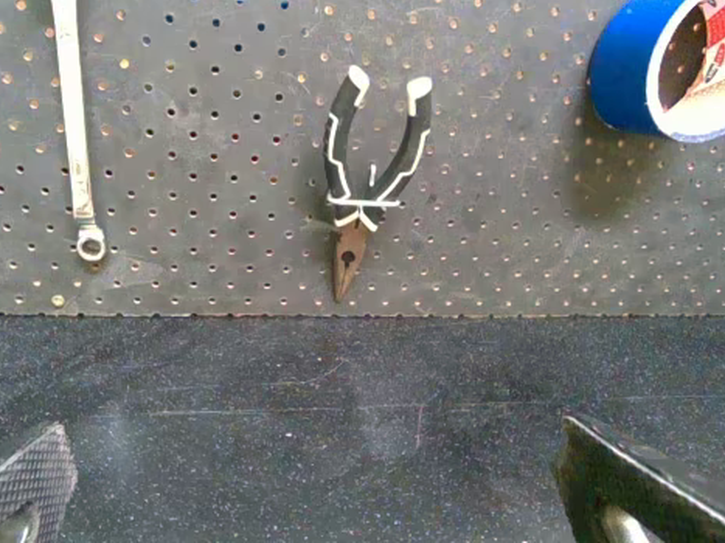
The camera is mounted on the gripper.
Q: Tell me whether the blue tape roll at (685, 61) sits left of the fingers. True or false?
A: False
Q: Is the wrench at (70, 110) left or right of the robot hand? Reply in plain English.
A: Easy: left.
Q: how far ahead of the gripper tips is the wrench at (70, 110) along its axis
Reply in plain English.
A: Looks like 222 mm.
Q: In the camera on the hand, the blue tape roll at (685, 61) is how much up or down from the gripper center line? Reply in plain English.
A: Nudge it 47 mm up.
Q: Tell me how much farther the gripper must advance to line up with the blue tape roll at (685, 61). Reply in plain English.
A: 302 mm ahead.
